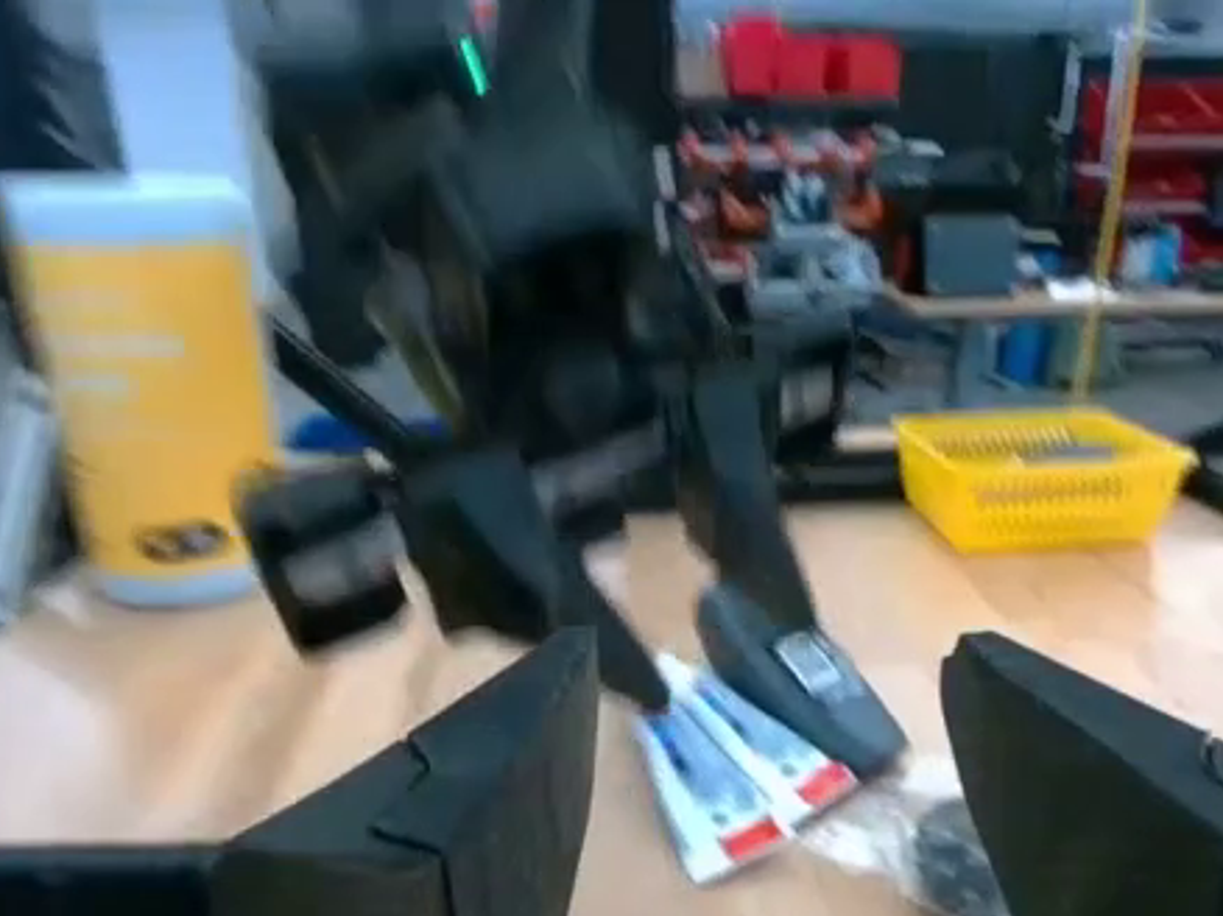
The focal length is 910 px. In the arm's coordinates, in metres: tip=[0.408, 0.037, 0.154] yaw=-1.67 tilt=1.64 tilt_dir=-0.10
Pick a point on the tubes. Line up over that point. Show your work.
Tubes: at (719, 769)
Spot straight below the gripper: below the picture
Offset right in the picture ≈ 0.000 m
Offset up in the picture ≈ 0.189 m
Picture right, in the arm's axes = (cos(yaw), sin(yaw)) = (cos(-1.67), sin(-1.67)) = (-0.099, -0.995)
Picture up, in the arm's axes = (-sin(yaw), cos(yaw)) = (0.995, -0.099)
Move = offset right * picture right + offset up * picture up = 0.000 * (-0.099, -0.995) + 0.189 * (0.995, -0.099) = (0.188, -0.019) m
New position = tip + move = (0.408, 0.037) + (0.188, -0.019) = (0.596, 0.018) m
Distance to move = sqrt(0.188^2 + (-0.019)^2) = 0.189 m
Lined up to begin with (within 0.02 m)? 0.189 >= 0.02, so no
